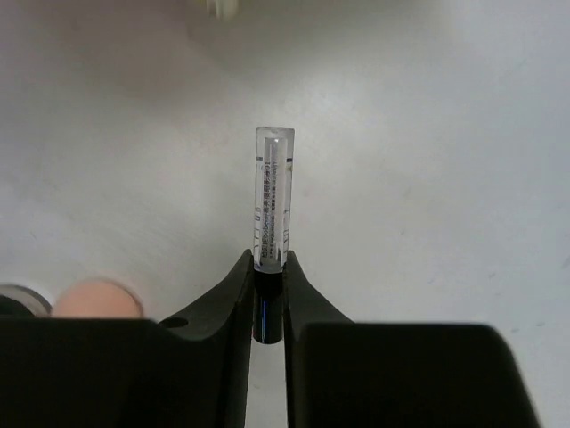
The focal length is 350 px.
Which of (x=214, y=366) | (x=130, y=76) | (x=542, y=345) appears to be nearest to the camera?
(x=214, y=366)

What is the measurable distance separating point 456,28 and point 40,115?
0.29m

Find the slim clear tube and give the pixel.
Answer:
(273, 196)

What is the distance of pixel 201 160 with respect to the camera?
9.39 inches

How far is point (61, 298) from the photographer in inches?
9.42

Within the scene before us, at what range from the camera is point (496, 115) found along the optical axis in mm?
257

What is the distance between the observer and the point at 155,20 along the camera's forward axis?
0.22m

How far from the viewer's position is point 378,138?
250 millimetres

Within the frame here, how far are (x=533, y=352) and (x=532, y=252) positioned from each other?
0.09 meters

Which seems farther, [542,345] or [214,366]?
[542,345]

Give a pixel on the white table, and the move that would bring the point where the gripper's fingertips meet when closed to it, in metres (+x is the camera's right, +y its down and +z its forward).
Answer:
[427,134], offset (0.110, -0.079, 0.104)

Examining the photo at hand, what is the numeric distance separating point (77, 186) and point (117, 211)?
0.03 meters

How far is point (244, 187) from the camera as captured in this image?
0.800 ft

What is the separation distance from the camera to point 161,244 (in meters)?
0.24

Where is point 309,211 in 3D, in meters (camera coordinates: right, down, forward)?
(0.017, -0.005, 0.251)

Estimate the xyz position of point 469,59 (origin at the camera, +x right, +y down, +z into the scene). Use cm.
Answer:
(13.3, -11.5, 24.9)

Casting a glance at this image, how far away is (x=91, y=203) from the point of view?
0.769 feet

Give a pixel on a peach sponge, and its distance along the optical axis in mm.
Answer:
[96, 300], 233 mm

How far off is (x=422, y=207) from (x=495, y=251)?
72 millimetres
